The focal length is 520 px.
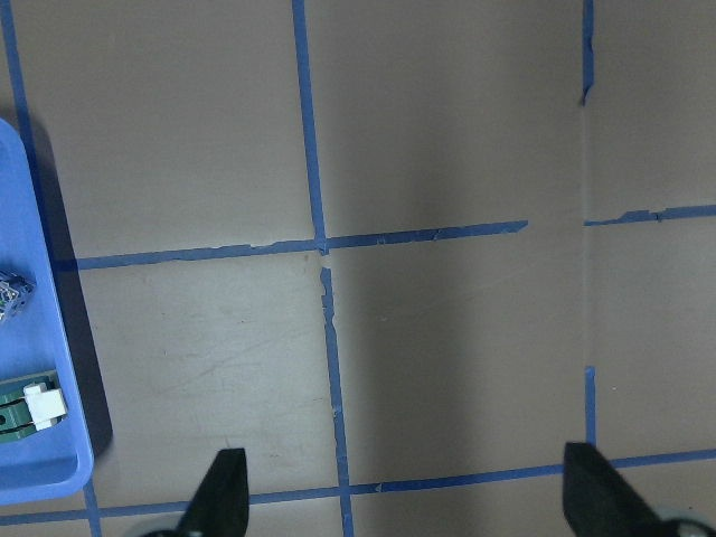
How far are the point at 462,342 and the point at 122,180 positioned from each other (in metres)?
0.334

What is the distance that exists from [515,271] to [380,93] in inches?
7.77

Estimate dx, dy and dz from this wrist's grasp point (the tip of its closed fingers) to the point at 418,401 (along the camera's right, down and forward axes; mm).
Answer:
(42, 65, 327)

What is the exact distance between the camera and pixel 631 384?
0.493 metres

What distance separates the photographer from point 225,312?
1.533 feet

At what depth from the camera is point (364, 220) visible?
0.459m

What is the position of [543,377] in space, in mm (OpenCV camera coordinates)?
(171, 101, 488)

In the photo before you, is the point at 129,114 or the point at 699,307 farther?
the point at 699,307

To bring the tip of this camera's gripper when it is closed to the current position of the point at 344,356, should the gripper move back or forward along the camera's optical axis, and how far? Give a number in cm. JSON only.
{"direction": "forward", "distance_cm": 31.8}

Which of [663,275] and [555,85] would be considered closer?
[555,85]

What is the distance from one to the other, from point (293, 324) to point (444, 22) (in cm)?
29.2

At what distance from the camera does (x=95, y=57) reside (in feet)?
1.408

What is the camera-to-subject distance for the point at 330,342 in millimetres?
475

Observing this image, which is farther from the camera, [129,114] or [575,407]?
[575,407]

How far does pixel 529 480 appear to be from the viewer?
50.4 cm

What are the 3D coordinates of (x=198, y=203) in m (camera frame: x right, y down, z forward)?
(-0.141, -0.059, 0.451)

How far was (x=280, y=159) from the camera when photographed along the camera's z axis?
1.470 feet

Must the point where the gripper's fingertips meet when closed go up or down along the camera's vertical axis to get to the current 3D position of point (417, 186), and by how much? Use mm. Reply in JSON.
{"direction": "up", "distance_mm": 131}

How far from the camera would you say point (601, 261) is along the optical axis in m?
0.473

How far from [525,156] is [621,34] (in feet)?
0.425

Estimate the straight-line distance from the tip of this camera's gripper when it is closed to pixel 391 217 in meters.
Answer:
0.317

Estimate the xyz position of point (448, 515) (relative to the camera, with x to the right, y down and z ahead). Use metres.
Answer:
(0.085, 0.239, 0.507)

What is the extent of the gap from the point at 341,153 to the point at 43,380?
1.061 ft

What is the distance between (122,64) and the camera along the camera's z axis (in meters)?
0.431

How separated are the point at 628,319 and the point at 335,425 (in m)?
0.291
